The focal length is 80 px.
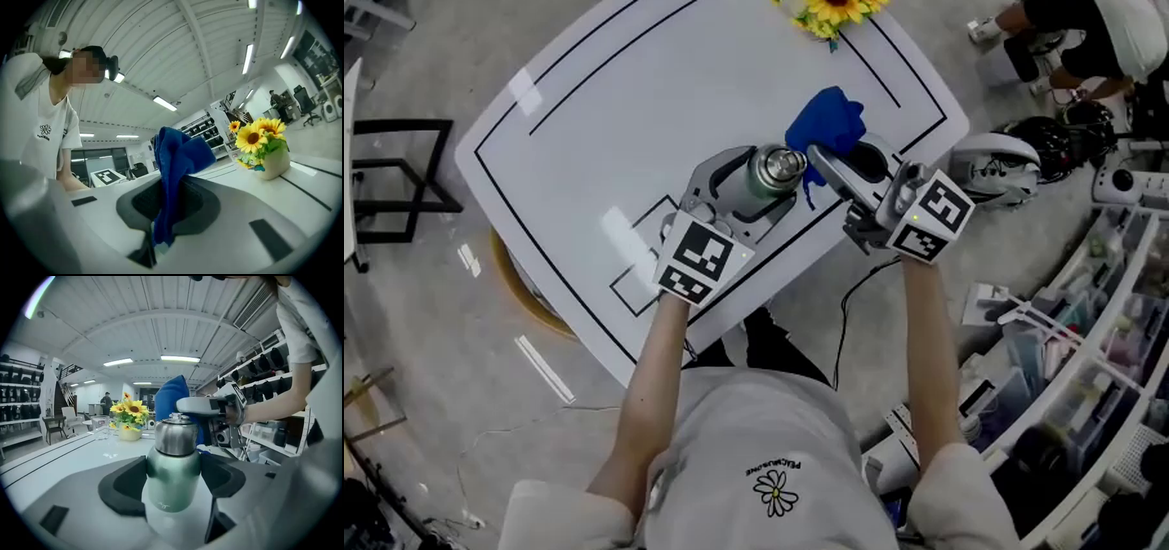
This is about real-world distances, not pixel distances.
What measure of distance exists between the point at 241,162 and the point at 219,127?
3.468 meters

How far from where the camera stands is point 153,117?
11.863 ft

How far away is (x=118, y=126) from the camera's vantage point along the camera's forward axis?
3099 millimetres

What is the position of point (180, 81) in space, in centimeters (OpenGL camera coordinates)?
(25.9, 163.9, -216.1)

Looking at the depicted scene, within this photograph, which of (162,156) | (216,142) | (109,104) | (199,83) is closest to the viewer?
(162,156)

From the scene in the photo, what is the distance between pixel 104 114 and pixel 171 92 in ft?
7.774

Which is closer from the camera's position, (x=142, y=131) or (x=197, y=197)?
(x=197, y=197)

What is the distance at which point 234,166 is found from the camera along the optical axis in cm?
34.0

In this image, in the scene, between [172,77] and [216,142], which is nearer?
[172,77]

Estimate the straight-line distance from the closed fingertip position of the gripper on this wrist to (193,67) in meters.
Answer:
2.631

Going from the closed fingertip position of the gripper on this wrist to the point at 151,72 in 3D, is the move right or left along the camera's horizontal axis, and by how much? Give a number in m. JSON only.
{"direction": "left", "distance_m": 0.479}

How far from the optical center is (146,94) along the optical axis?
2162mm

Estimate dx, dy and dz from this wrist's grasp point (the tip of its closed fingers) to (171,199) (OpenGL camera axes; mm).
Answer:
(6, -25, 23)

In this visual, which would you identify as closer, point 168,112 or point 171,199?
point 171,199

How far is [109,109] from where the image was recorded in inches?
82.09

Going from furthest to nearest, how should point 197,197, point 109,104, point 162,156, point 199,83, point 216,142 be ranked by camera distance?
point 216,142
point 199,83
point 109,104
point 162,156
point 197,197

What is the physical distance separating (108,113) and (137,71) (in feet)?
5.601

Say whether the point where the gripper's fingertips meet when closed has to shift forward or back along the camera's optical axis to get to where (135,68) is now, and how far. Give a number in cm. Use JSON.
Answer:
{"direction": "forward", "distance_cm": 125.8}

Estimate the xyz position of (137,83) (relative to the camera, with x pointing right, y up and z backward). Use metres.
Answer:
(-0.868, 1.312, -1.757)

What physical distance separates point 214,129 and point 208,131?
263 millimetres

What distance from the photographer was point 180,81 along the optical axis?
218.4 cm

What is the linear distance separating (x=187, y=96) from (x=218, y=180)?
10.635ft

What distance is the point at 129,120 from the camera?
3.110 meters

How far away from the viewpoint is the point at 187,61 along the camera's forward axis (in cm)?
158.6

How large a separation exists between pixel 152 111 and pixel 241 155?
325.5cm

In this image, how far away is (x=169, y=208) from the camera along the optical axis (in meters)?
0.080

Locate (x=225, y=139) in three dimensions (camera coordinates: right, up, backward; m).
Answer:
(2.197, -0.143, -2.962)
